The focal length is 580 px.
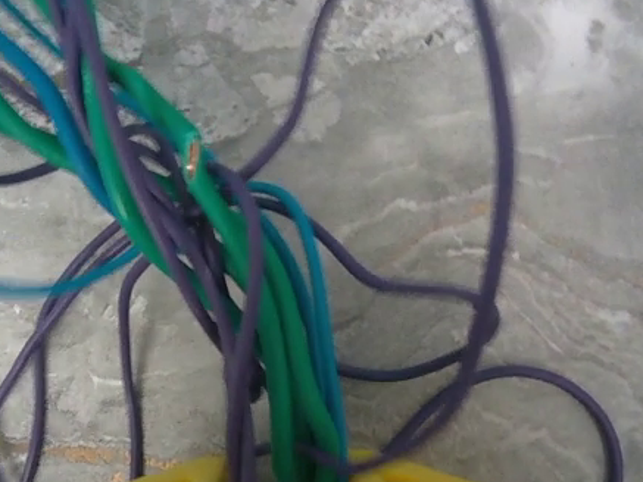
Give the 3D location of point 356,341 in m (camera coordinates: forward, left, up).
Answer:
(0.098, -0.006, -0.017)

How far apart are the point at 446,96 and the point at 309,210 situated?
3.0 cm

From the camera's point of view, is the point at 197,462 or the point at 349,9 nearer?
the point at 197,462

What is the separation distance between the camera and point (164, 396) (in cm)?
10.1

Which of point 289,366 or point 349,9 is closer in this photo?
point 289,366

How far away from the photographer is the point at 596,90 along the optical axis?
0.10 meters

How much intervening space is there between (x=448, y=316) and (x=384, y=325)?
11mm

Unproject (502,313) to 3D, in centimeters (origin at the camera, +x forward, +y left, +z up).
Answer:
(9.6, -2.9, -1.2)

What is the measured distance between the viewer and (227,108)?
4.15 inches

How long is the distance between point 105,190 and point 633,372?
3.42 inches

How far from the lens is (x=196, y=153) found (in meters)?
0.09

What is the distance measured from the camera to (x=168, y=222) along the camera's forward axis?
0.08 metres

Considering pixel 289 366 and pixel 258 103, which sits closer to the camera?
pixel 289 366

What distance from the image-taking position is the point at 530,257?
96mm

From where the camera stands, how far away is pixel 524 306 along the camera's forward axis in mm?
96

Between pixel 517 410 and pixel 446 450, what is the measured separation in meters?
0.01

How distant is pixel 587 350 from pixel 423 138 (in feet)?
0.14

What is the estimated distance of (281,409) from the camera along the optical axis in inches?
3.26

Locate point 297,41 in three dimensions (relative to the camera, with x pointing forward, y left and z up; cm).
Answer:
(10.5, 0.4, 3.6)

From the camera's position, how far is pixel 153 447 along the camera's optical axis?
0.10 meters

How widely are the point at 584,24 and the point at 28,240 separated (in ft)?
0.35
